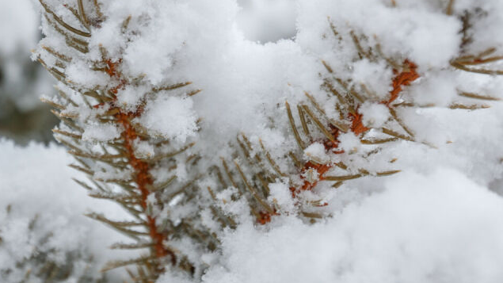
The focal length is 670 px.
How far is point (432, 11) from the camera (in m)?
0.17
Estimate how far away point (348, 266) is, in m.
0.17
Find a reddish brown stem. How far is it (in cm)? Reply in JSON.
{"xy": [136, 163], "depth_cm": 21.2}
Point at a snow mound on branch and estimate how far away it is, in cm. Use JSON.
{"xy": [356, 277], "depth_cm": 16.8}
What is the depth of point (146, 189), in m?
0.22
